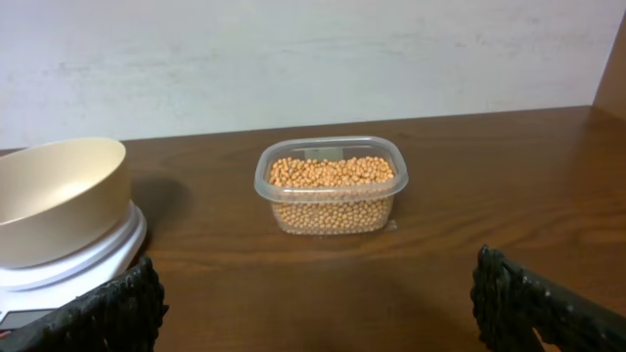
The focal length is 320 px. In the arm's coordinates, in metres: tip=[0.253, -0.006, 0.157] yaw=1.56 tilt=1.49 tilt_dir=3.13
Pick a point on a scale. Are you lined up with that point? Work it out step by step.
Scale: at (98, 255)
Where the gripper would land if it went straight down: below the picture
Error right in the picture ≈ -0.216 m
Error up in the picture ≈ 0.161 m
Picture right, in the arm's axes = (cos(yaw), sin(yaw)) = (cos(1.56), sin(1.56)) = (0.011, 1.000)
Picture up, in the arm's axes = (-sin(yaw), cos(yaw)) = (-1.000, 0.011)
Move = error right × picture right + error up × picture up = -0.216 × (0.011, 1.000) + 0.161 × (-1.000, 0.011) = (-0.163, -0.214) m
Goal = tip + move = (0.253, -0.006) + (-0.163, -0.214) = (0.090, -0.220) m
Distance to move = √((-0.163)² + (-0.214)²) = 0.269 m
Lined up (within 0.02 m)? 0.269 ≥ 0.02, so no
